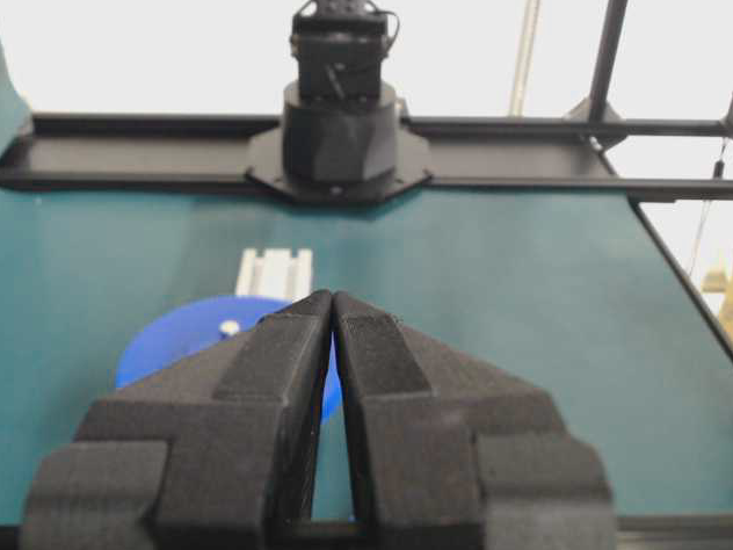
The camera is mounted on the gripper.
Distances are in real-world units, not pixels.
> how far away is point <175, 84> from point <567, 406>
That's roughly 1177 mm.
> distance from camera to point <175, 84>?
Close to 1489 mm.
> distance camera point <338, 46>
About 747 mm from the camera.
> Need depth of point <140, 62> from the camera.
Roughly 1460 mm.
